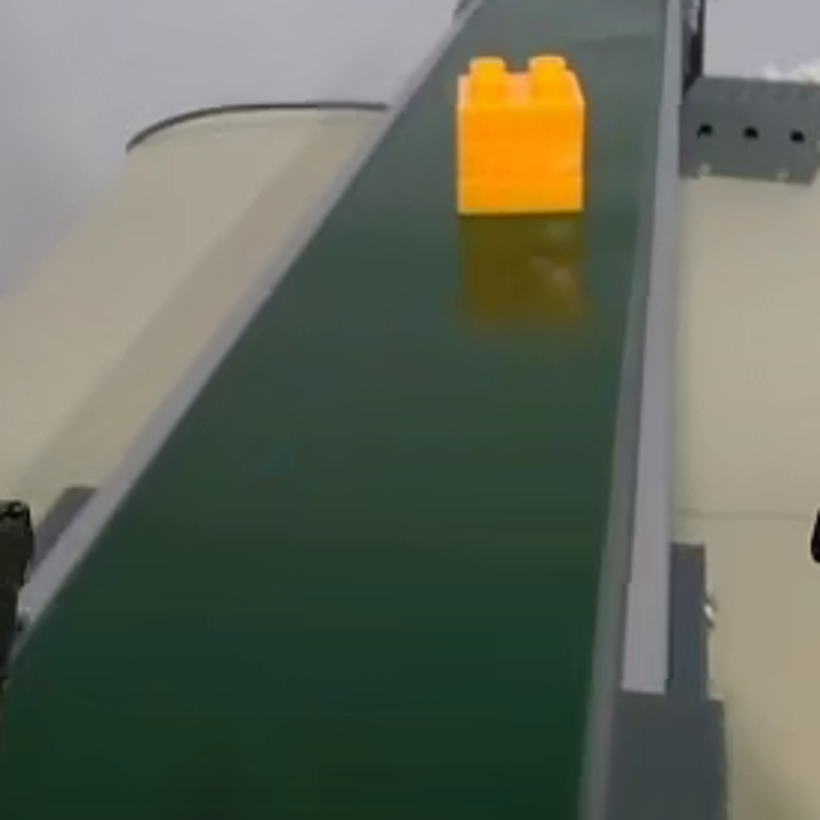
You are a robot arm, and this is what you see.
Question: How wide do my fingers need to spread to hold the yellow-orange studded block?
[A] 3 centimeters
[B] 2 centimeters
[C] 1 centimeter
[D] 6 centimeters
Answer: A

